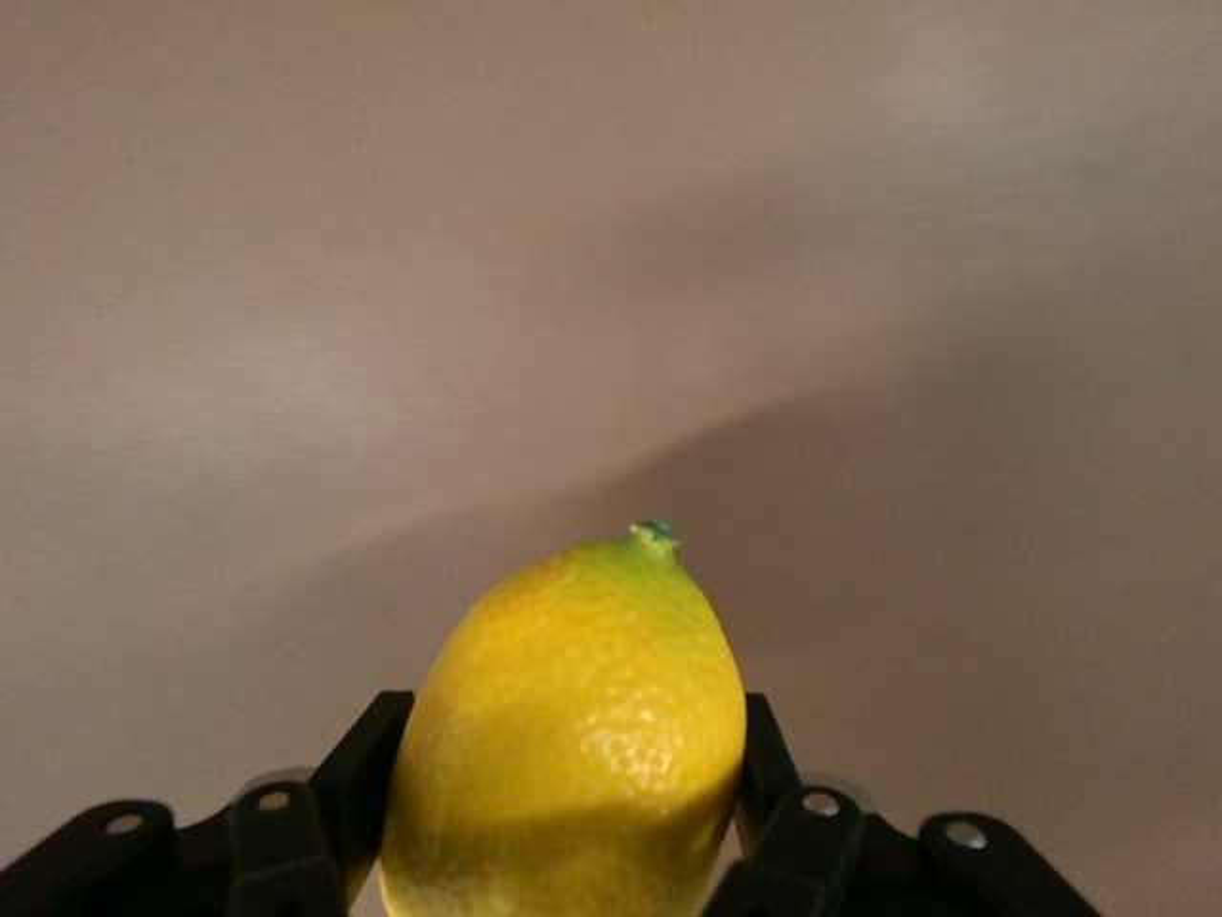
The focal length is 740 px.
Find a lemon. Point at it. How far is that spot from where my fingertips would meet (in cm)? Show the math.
Where the fingertips would meet: at (570, 746), depth ≈ 16.4 cm
Lemon: at (566, 778), depth ≈ 10.7 cm
Forward = object depth - fingertip depth = 10.7 - 16.4 = -5.7 cm
Right of the fingertips ≈ 0.3 cm
Down from the fingertips ≈ -1.7 cm
Total distance = sqrt(forward^2 + right^2 + down^2) = sqrt((-5.7)^2 + 0.3^2 + (-1.7)^2) = 6.0 cm
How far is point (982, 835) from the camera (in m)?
0.10
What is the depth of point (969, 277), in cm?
23.8
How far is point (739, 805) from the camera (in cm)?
13.3
